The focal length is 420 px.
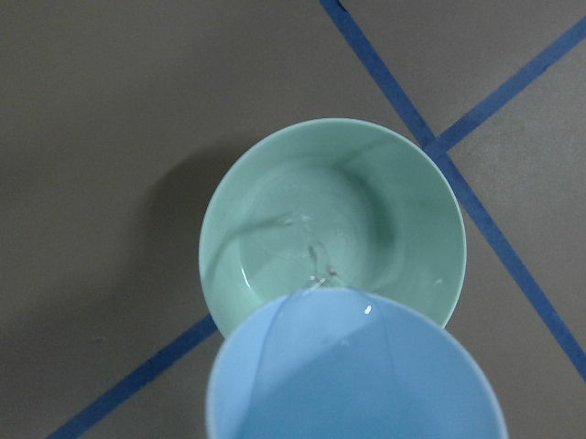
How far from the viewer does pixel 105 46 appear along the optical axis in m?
0.210

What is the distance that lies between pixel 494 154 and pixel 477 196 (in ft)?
0.084

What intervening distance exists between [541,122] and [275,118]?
152 millimetres

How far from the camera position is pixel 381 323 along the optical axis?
0.171 m

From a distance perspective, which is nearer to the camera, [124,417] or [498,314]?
[124,417]

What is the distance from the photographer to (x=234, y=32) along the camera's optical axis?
21.7 centimetres

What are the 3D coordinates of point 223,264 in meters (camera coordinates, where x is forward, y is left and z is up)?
(0.204, 0.033, -0.023)

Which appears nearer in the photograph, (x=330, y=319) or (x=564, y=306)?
(x=330, y=319)

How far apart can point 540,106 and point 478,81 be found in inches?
1.58

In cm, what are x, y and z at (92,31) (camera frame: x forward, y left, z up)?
(20.9, 10.0, 9.2)

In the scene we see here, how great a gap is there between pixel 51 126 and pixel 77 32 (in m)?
0.048

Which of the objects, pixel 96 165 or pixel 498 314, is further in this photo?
pixel 498 314

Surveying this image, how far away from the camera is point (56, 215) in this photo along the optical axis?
21.0 centimetres

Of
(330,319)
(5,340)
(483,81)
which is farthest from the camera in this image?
(483,81)

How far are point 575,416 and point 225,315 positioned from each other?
22.1 cm

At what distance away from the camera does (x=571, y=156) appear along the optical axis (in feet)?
0.798

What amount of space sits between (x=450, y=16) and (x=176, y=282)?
20.5cm

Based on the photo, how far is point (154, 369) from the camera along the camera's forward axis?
0.716ft

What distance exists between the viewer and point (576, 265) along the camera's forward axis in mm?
246

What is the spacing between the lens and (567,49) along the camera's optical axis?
24.0 cm

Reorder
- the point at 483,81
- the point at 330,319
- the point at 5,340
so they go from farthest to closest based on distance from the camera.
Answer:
the point at 483,81 > the point at 5,340 > the point at 330,319

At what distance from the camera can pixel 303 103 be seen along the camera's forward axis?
0.223 metres

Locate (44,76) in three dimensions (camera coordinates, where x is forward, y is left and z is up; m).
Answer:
(0.207, 0.122, 0.070)
